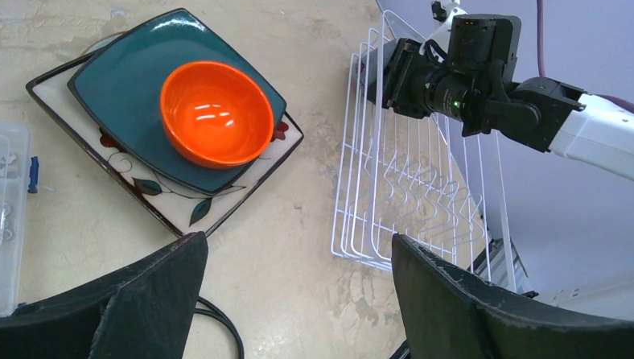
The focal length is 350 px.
What depth does the camera see the orange bowl located at (x=216, y=113) at? Reply in plain English. -> The distance between the lens and the orange bowl located at (x=216, y=113) is 36.3 cm.
is the dark teal squarish plate located at (x=123, y=84) further away than 83 cm from cam
(Y/N) -> N.
What is the depth value of point (x=441, y=84)? Reply in plain English. -> Point (x=441, y=84) appears at a camera distance of 43.4 cm.
depth of point (x=626, y=245)
Reply in plain English. -> Seen from the camera, point (x=626, y=245) lies at a depth of 63.7 cm.
Tell me how far it is between the dark teal squarish plate located at (x=123, y=84) and the orange bowl located at (x=216, y=113). Reply in plain English. -> Taking depth into account, the dark teal squarish plate located at (x=123, y=84) and the orange bowl located at (x=216, y=113) are 9.3 cm apart.
What's farther from the viewpoint: point (x=158, y=354) or the dark-rimmed patterned plate located at (x=170, y=205)? Reply in plain English. -> As for point (x=158, y=354) and the dark-rimmed patterned plate located at (x=170, y=205), the farther away is the dark-rimmed patterned plate located at (x=170, y=205).
Which one is more in the foreground, point (x=86, y=122) or point (x=424, y=68)? Reply in plain English. -> Between point (x=86, y=122) and point (x=424, y=68), the one more in the foreground is point (x=86, y=122).
